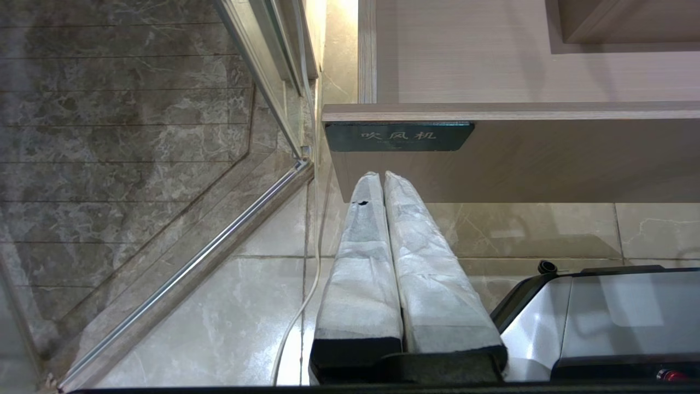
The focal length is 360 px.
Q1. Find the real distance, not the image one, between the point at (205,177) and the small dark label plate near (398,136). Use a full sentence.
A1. Between the point at (205,177) and the small dark label plate near (398,136), the distance is 49.5 cm.

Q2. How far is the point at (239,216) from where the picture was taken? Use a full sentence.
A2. In this image, the depth of the point at (239,216) is roughly 61.9 cm.

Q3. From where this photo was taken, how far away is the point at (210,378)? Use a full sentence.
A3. From the viewpoint of this photo, the point at (210,378) is 51.4 cm away.

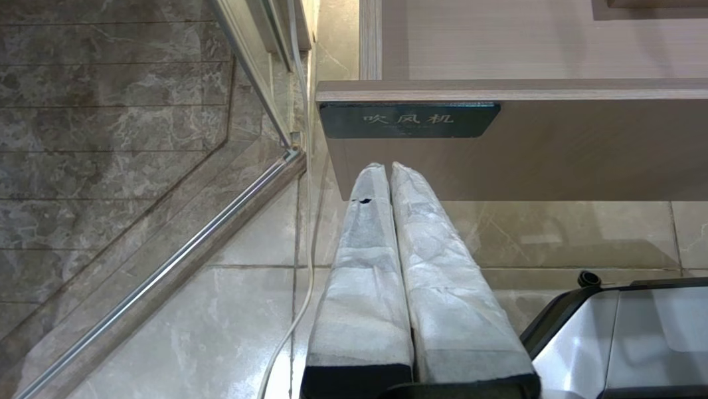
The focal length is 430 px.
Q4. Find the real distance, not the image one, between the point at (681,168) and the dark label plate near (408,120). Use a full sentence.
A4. Between the point at (681,168) and the dark label plate near (408,120), the distance is 22.8 cm.

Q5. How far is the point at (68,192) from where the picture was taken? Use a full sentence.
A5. In this image, the depth of the point at (68,192) is roughly 63.4 cm.

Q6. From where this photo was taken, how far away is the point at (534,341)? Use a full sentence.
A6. From the viewpoint of this photo, the point at (534,341) is 39.2 cm away.

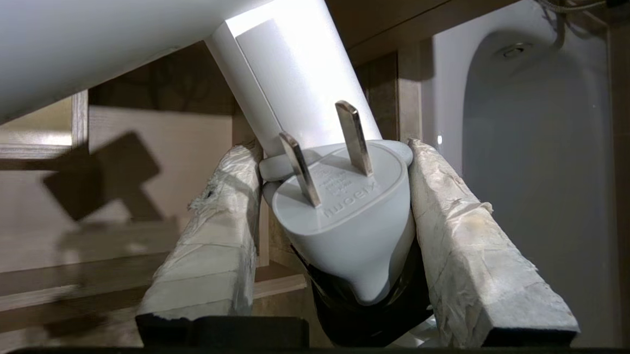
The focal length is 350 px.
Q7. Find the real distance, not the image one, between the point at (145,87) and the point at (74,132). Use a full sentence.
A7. Between the point at (145,87) and the point at (74,132), the distance is 18.9 cm.

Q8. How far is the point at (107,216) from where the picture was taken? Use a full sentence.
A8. In this image, the depth of the point at (107,216) is roughly 60.1 cm.

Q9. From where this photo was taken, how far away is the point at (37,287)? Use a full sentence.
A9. From the viewpoint of this photo, the point at (37,287) is 43.1 cm away.

